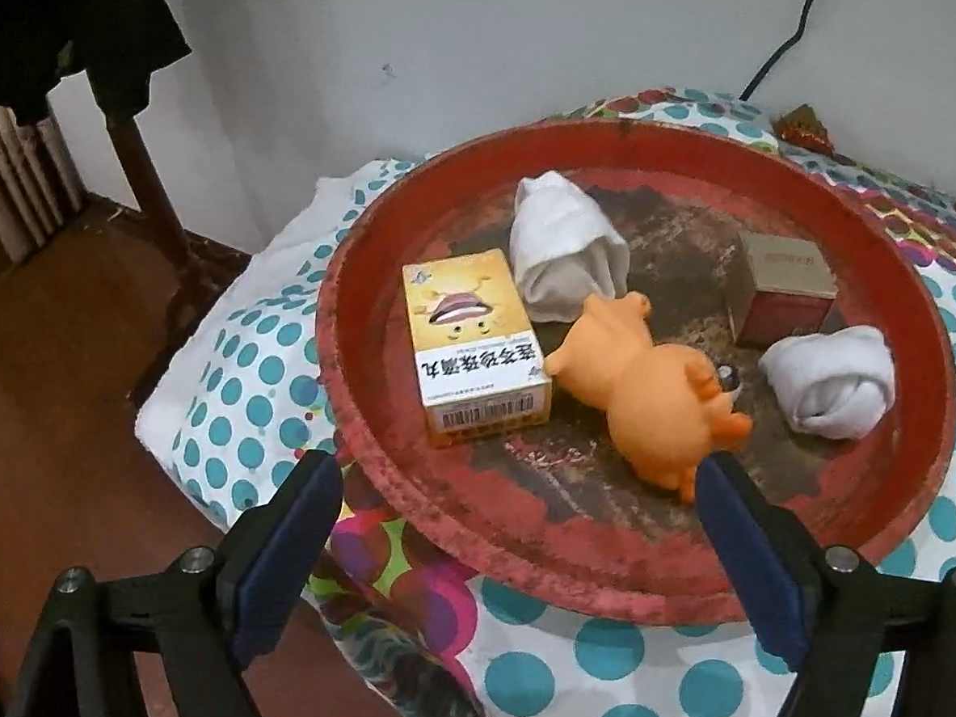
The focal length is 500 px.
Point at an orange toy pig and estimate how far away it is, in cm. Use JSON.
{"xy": [642, 379], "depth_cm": 17.2}
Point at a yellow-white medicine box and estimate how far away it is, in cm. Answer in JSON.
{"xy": [473, 343], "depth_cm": 20.5}
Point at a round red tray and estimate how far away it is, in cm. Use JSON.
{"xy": [917, 290], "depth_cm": 21.5}
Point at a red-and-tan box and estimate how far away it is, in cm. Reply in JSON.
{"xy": [788, 282], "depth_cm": 21.0}
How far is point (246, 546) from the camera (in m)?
0.070
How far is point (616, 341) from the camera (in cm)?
18.5
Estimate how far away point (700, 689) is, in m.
0.131
